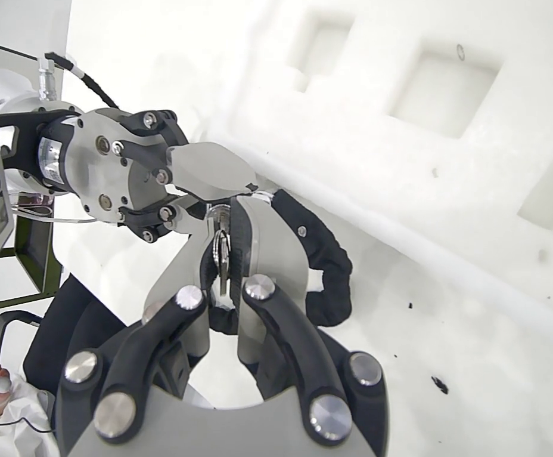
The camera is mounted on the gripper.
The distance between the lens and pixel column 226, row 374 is 34.1cm.
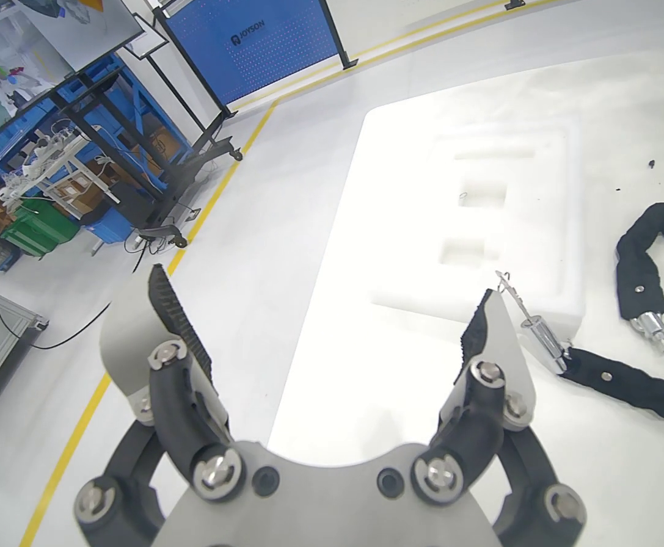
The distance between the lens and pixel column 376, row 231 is 42.1cm.
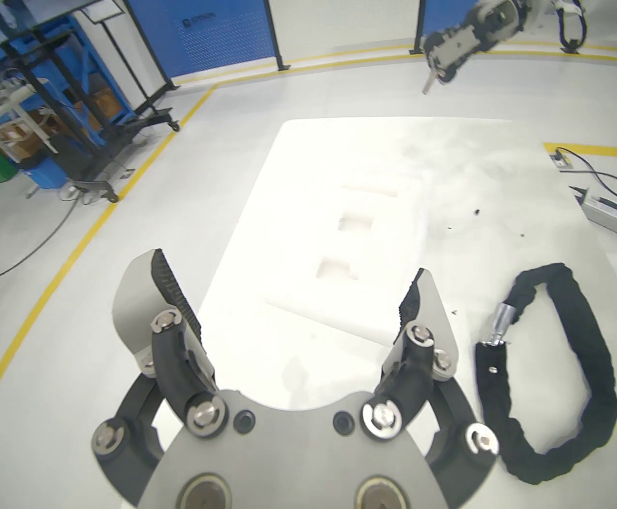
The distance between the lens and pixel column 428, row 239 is 37.6cm.
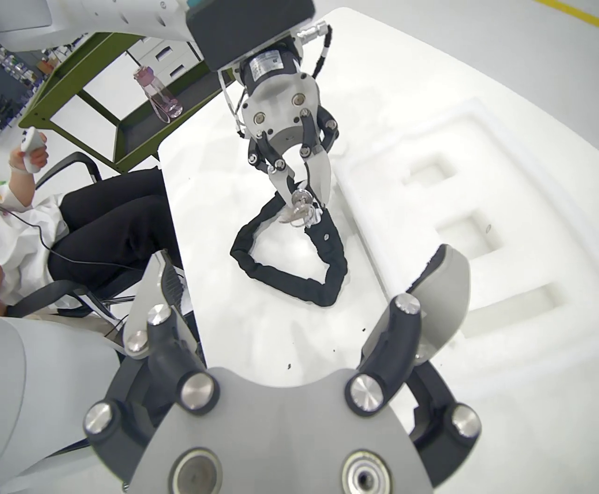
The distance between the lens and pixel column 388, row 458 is 4.5cm.
